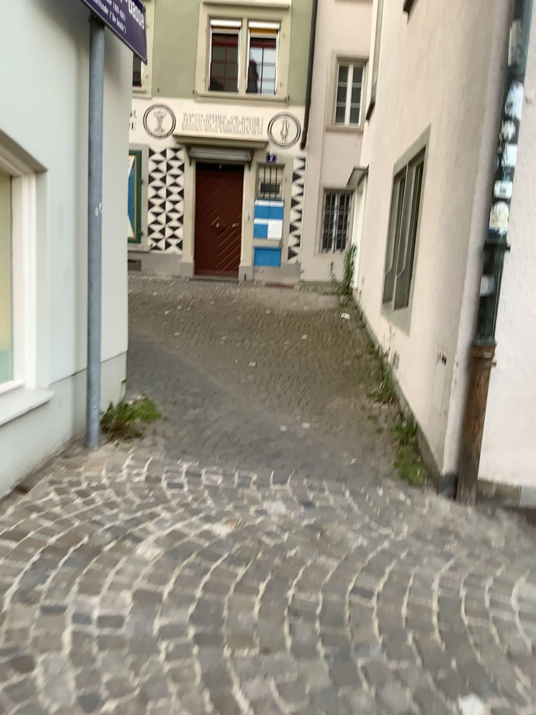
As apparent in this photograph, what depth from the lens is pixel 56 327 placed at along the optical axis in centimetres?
325

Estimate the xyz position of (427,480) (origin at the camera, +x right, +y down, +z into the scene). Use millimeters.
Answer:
(973, 769, 3668)

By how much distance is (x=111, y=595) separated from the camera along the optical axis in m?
2.20

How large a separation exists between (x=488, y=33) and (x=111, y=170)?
232 cm

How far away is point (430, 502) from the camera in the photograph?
3.38 metres

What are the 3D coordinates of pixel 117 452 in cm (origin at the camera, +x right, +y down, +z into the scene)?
(-90, 57, 353)

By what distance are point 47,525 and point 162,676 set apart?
41.0 inches

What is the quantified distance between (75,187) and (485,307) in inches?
92.2

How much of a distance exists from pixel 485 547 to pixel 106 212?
2.96 metres

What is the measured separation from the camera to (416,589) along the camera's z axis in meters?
2.48

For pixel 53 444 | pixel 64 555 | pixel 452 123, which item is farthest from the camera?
pixel 452 123

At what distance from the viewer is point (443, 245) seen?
3.81 m

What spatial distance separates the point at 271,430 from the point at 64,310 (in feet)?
5.73

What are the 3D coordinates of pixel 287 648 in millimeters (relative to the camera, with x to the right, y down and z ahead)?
(63, 1006, 2049)

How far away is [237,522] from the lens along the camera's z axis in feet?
9.43

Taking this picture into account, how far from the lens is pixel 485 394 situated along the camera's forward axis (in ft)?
11.1

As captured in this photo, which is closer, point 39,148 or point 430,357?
point 39,148

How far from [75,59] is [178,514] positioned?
2.39 metres

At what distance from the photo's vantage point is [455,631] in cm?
224

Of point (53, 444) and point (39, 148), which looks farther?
point (53, 444)

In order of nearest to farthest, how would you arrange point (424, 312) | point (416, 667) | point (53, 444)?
point (416, 667), point (53, 444), point (424, 312)

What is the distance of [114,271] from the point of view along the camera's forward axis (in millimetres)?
3998

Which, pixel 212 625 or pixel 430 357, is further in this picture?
pixel 430 357
